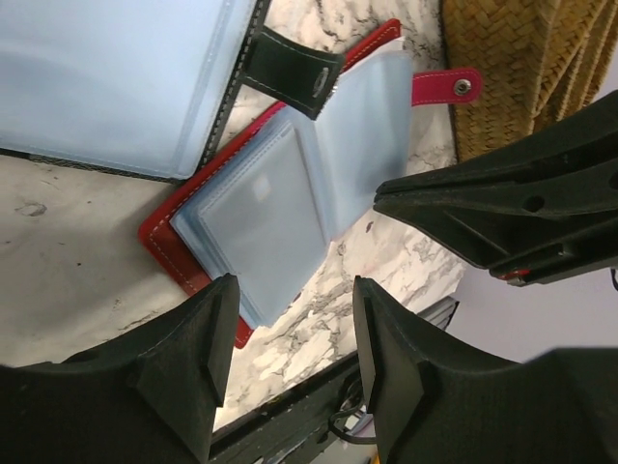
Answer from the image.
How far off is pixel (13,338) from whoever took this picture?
11.6 cm
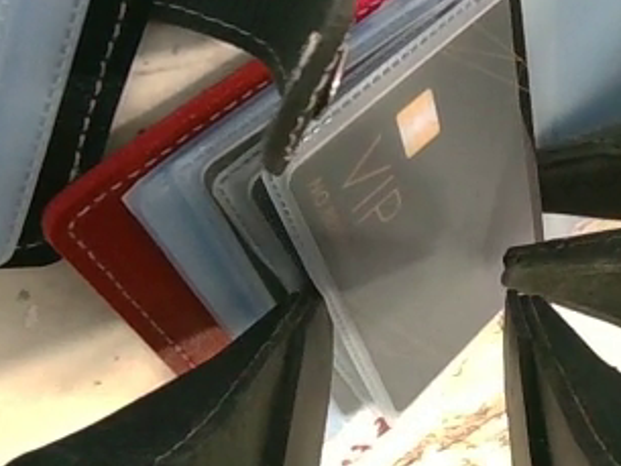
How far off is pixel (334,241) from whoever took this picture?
13.7 cm
